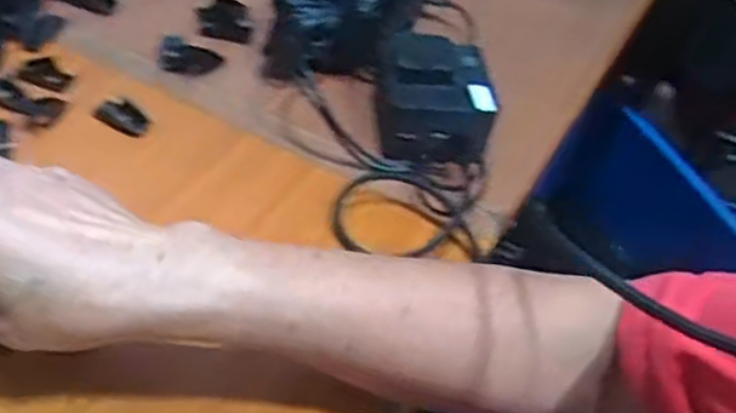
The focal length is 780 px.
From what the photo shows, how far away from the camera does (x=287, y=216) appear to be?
0.503 metres

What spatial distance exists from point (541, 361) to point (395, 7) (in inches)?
12.84

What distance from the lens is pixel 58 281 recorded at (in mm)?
307

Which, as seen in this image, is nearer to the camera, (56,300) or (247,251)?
(56,300)

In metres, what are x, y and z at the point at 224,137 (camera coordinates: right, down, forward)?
(-0.098, -0.046, 0.534)

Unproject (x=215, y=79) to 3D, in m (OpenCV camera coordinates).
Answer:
(-0.112, -0.091, 0.571)

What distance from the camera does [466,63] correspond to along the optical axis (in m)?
0.546

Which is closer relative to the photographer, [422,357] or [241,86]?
[422,357]

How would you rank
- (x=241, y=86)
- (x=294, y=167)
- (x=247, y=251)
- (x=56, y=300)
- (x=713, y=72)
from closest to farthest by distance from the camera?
(x=56, y=300) < (x=247, y=251) < (x=294, y=167) < (x=241, y=86) < (x=713, y=72)

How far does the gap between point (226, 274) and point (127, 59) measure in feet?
1.002

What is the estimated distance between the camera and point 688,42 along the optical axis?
3.405ft

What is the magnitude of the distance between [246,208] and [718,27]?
2.511ft

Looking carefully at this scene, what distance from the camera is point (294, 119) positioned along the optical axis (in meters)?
0.553

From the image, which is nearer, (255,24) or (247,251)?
(247,251)

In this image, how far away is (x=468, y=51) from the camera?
55.5 cm

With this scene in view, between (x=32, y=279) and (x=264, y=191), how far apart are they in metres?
0.220

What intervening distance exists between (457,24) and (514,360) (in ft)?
1.287

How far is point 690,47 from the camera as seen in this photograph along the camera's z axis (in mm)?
1040

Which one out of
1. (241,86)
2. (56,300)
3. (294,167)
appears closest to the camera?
(56,300)

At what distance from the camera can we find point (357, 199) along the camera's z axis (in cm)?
50.3

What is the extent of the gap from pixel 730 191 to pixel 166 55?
89.9 centimetres

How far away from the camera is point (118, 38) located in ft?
1.938

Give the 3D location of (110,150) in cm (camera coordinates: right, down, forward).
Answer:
(-17.2, -3.7, 51.6)
